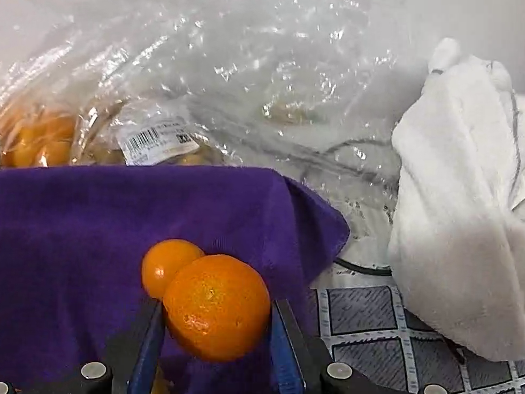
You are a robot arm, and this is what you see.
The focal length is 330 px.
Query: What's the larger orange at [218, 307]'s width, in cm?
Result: 3.7 cm.
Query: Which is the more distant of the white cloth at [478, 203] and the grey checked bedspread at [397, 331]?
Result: The grey checked bedspread.
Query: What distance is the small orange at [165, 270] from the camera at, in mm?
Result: 156 mm.
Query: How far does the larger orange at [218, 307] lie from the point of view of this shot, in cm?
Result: 10.5 cm.
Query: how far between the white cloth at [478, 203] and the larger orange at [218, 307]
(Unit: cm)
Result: 13.2 cm.
